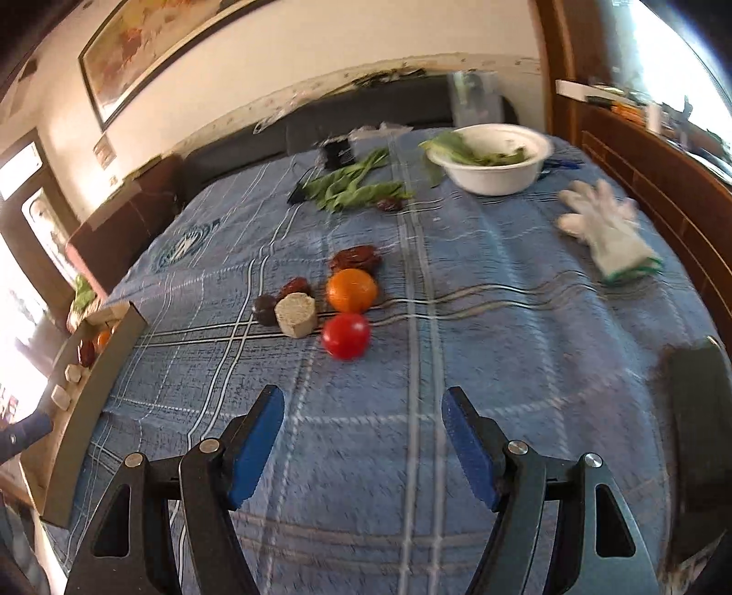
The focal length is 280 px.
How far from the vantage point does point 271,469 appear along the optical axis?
0.145 meters

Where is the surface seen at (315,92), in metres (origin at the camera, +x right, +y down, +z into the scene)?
(-0.241, -1.176, 1.120)

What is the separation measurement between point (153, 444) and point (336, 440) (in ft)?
0.545

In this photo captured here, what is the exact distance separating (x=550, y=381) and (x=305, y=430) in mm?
152

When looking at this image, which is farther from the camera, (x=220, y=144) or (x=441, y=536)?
(x=220, y=144)

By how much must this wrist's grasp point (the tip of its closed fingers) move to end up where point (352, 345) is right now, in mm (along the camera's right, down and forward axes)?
(-7, -18, 45)

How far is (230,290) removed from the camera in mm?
273

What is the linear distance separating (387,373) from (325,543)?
4.30 inches

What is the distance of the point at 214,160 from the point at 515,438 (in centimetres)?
175.1

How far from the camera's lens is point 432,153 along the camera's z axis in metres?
0.288

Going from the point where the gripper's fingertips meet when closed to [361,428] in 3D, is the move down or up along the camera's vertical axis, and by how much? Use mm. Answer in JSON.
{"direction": "down", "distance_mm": 28}

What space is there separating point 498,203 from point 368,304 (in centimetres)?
19.1

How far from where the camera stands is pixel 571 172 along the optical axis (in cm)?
27.7

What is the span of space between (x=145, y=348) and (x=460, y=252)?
0.350 m

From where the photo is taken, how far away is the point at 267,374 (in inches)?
7.64

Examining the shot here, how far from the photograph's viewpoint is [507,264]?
0.666 ft

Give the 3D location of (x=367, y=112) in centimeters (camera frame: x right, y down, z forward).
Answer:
(2.4, -90.3, 101.5)

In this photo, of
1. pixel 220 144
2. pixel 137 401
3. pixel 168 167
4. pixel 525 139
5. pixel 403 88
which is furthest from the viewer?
pixel 168 167

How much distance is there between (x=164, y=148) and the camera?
1394mm

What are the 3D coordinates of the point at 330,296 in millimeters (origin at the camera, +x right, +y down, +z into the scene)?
(-23, -14, 203)

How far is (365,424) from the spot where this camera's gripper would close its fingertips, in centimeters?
3.6

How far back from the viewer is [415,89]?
36.09 inches

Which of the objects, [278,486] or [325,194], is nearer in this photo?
[278,486]

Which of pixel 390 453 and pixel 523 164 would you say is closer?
pixel 390 453

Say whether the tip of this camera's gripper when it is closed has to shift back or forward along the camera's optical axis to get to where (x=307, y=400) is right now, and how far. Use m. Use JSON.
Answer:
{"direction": "forward", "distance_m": 0.044}

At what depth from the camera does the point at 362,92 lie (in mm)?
981

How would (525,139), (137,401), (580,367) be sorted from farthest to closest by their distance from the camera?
(525,139), (137,401), (580,367)
